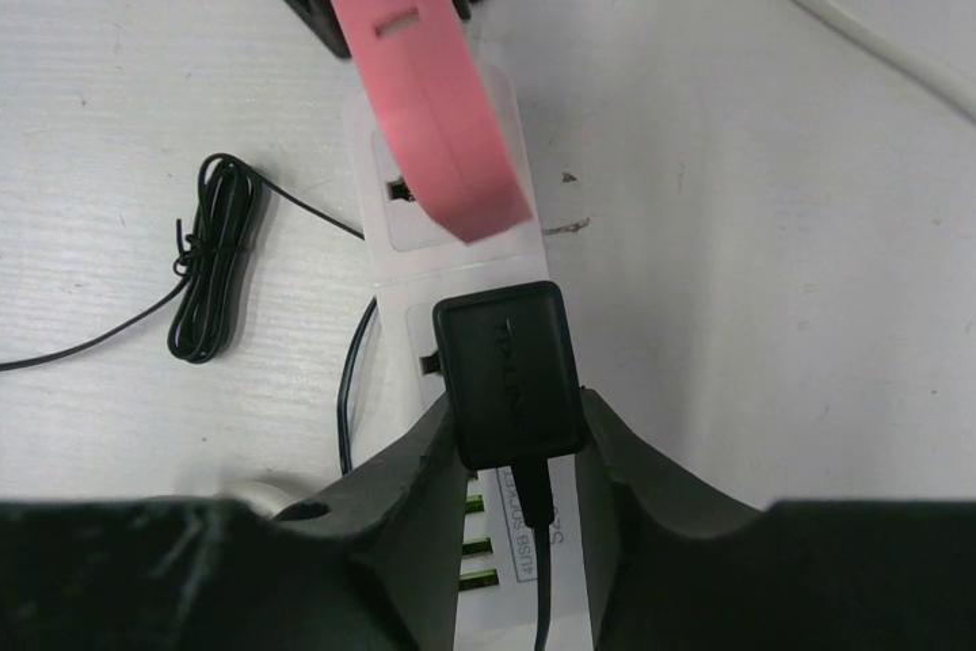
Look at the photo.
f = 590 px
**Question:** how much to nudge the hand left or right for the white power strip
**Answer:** 0.027 m to the left or so.

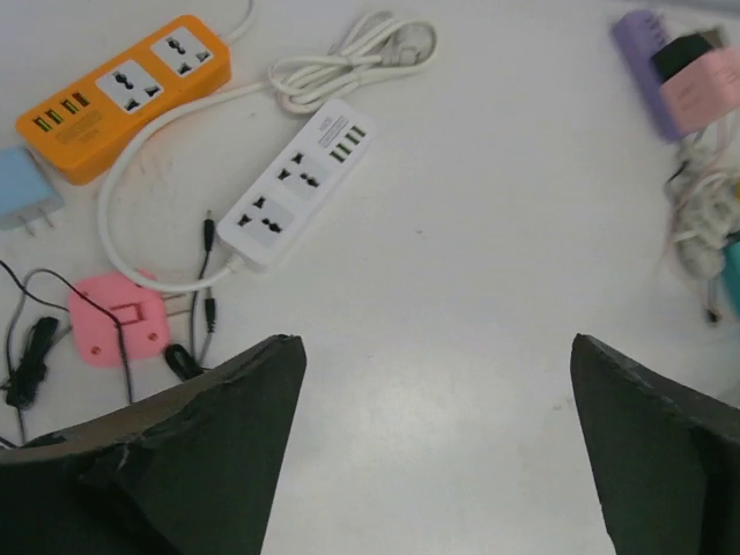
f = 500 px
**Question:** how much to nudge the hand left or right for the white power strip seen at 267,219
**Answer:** 0.134 m to the left or so.

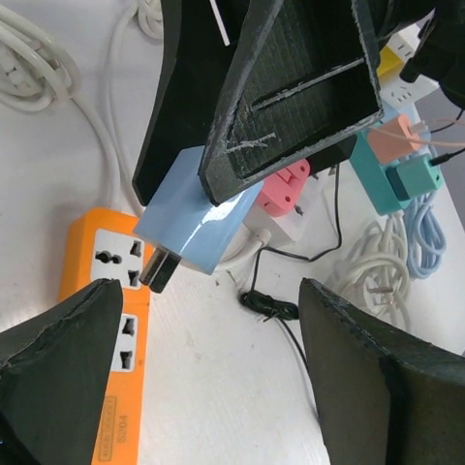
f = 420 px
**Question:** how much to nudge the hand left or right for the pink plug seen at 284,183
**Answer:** 0.060 m to the right or so.

